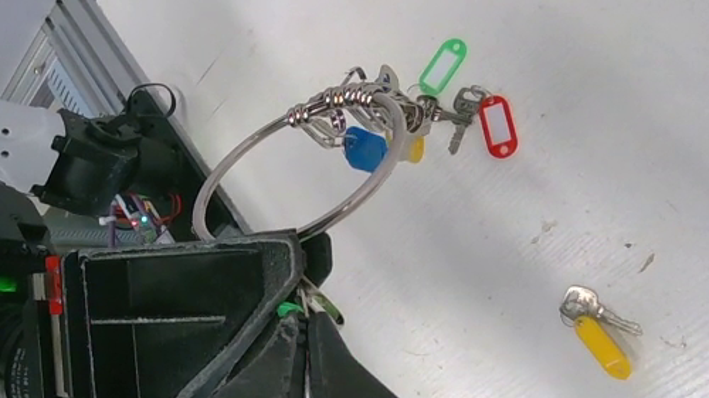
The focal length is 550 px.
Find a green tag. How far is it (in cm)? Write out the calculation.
Pixel: (440, 72)
Opposite edges: (426, 92), (460, 40)
Size in pixels = √((460 - 426)² + (92 - 40)²) = 62 px
True size ≈ 4.8 cm
Distance from the camera = focal length × true size / size in pixels = 550 × 4.8 / 62 = 42.6 cm
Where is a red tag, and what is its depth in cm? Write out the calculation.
Pixel: (497, 118)
Opposite edges: (491, 97), (506, 156)
Size in pixels = √((506 - 491)² + (156 - 97)²) = 61 px
True size ≈ 4.7 cm
Distance from the camera = focal length × true size / size in pixels = 550 × 4.7 / 61 = 42.4 cm
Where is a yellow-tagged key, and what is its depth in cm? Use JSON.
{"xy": [597, 340], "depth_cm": 37.4}
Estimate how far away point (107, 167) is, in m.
0.480
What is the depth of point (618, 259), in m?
0.377
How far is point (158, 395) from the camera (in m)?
0.187
